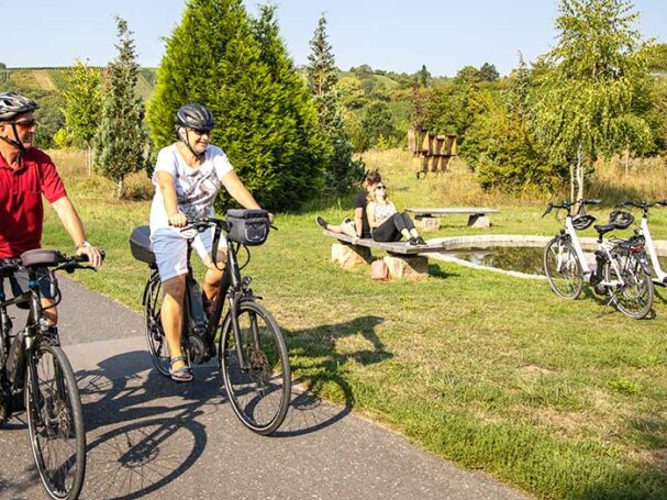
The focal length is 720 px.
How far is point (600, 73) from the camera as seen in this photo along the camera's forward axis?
807 inches

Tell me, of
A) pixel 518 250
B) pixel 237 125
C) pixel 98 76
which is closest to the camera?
pixel 518 250

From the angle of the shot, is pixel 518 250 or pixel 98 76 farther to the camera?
pixel 98 76

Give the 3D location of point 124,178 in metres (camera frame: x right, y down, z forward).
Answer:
(-6.28, -2.14, 21.12)

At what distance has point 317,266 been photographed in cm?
1104

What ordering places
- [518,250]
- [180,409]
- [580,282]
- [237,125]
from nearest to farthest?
[180,409] → [580,282] → [518,250] → [237,125]

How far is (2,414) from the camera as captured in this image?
4.28 meters

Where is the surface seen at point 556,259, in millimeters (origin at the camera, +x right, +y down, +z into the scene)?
(2860, 110, 9826)

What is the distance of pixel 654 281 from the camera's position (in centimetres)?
860

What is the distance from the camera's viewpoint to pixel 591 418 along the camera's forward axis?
498 cm

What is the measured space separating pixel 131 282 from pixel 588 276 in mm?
5500

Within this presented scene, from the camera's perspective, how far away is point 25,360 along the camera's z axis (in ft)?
12.6

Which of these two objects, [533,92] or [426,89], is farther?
[426,89]

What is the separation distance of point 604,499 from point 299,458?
156 centimetres

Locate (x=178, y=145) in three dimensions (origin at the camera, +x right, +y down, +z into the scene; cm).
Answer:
(-108, -73, 491)

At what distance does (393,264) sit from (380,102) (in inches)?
2364

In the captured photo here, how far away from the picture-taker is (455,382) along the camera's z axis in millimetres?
5532

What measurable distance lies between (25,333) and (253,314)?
4.67ft

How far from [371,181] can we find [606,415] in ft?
22.3

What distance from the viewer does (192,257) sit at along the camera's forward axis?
1183cm

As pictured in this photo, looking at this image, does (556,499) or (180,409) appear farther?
(180,409)

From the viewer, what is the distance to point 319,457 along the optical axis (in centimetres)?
423

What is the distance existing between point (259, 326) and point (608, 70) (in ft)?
60.5
